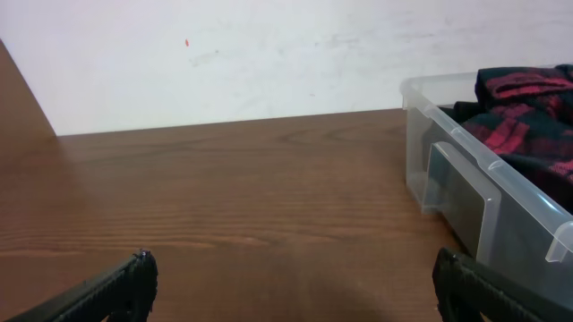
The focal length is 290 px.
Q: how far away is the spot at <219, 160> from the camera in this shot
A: Around 49.0 centimeters
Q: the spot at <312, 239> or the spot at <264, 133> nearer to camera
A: The spot at <312, 239>
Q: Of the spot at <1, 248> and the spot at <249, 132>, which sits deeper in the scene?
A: The spot at <249, 132>
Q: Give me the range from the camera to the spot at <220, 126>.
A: Around 60.7 centimeters
